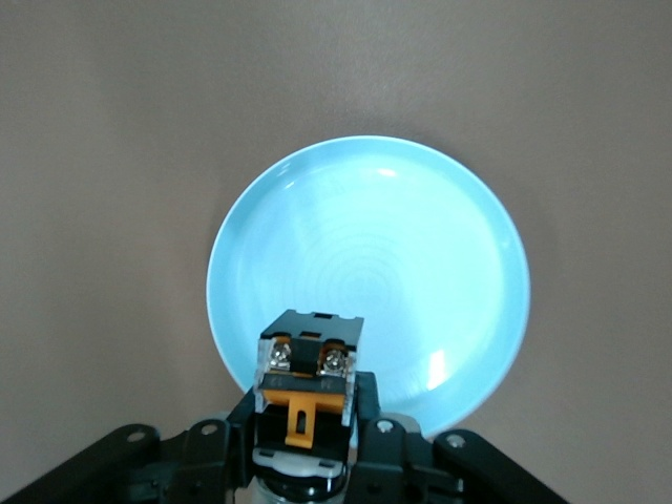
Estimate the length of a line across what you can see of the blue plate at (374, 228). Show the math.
True span ≈ 18.4 cm
Edge pixels: (216, 237), (526, 315)
Apparent span = sqrt((526 - 216)^2 + (315 - 237)^2) = 320 px
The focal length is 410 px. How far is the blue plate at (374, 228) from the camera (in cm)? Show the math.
Depth = focal length * true span / apparent span = 410 * 18.4 / 320 = 23.6 cm
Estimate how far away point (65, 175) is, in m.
0.25
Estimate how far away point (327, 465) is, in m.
0.12
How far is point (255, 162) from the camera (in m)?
0.24
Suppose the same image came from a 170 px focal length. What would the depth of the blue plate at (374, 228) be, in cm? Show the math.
Depth = focal length * true span / apparent span = 170 * 18.4 / 320 = 9.8 cm
